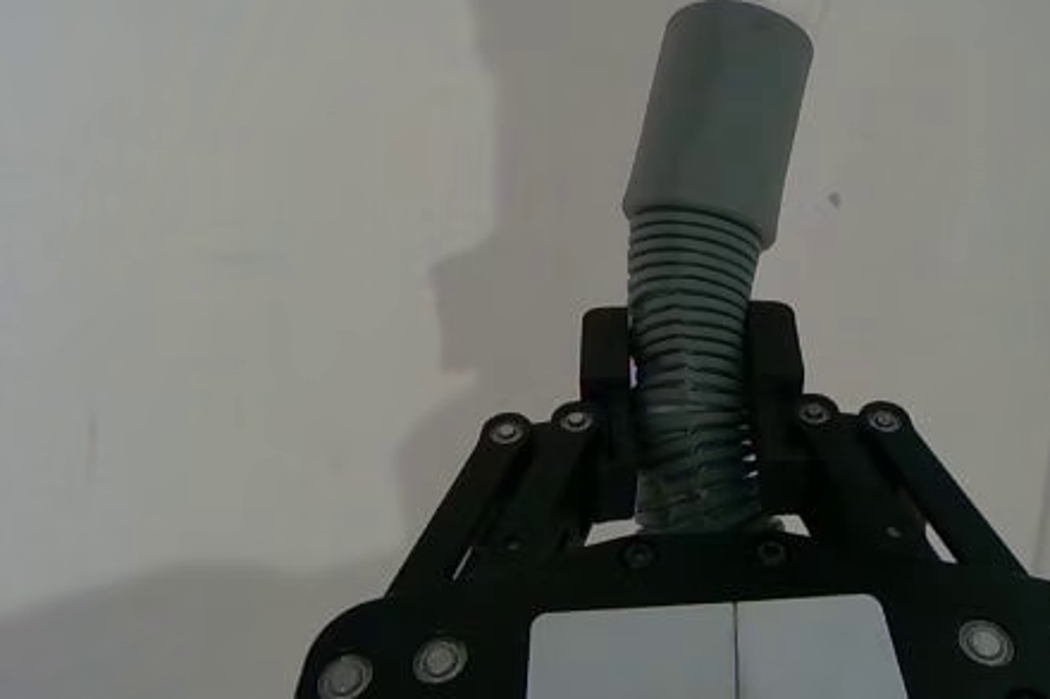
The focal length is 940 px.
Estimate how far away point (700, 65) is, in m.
0.16
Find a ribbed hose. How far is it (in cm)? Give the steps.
Pixel: (690, 258)
Edges: (637, 369), (739, 370)
Size in pixels = √((739 − 637)² + (370 − 369)²) = 102 px
Real size ≈ 1.7 cm
Depth = focal length × real size / size in pixels = 940 × 1.7 / 102 = 15.7 cm
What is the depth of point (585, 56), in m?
0.29
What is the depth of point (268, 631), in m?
0.25
